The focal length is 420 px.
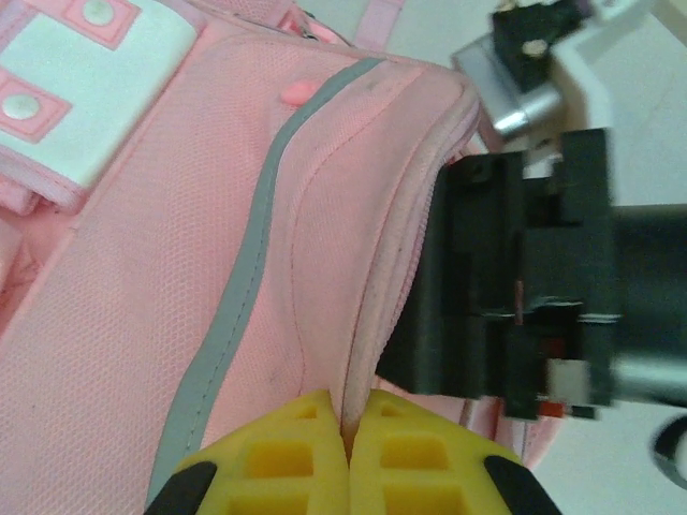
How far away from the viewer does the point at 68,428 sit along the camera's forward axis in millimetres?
154

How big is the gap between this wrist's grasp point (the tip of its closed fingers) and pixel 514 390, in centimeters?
4.1

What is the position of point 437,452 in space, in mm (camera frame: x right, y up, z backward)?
(16, -33, -70)

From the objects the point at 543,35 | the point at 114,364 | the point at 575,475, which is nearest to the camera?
the point at 543,35

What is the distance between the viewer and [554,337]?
10.1 centimetres

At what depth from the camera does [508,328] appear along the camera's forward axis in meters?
0.10

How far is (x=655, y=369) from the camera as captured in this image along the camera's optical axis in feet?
0.32

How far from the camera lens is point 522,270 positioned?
91 millimetres

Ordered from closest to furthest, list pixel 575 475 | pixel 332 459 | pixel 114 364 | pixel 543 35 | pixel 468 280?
pixel 332 459, pixel 468 280, pixel 543 35, pixel 114 364, pixel 575 475

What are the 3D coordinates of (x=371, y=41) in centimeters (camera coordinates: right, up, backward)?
(2.3, 17.7, -34.4)

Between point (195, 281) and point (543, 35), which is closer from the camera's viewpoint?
point (543, 35)

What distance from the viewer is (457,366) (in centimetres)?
10.0

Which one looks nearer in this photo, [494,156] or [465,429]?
[465,429]

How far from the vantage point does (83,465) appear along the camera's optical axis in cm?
15.1

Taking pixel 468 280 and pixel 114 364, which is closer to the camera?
pixel 468 280

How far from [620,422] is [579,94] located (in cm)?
25.6

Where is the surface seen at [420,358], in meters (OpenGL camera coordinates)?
(0.018, -0.024, -0.099)

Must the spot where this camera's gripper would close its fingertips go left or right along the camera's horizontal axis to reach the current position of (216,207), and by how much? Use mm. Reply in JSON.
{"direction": "left", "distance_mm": 56}

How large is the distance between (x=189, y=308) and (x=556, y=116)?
0.15 metres

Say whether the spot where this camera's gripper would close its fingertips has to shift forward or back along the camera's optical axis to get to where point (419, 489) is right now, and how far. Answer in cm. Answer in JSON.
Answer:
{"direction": "back", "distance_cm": 3.5}

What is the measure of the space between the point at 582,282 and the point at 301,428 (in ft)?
0.21

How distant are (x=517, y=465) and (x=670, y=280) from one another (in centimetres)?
6.9

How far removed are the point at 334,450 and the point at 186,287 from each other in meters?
0.12

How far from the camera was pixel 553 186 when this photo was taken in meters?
0.10

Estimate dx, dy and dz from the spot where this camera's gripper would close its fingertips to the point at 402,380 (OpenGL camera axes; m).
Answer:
(0.012, 0.005, -0.007)

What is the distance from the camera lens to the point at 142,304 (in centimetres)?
16.8

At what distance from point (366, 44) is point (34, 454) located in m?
0.34
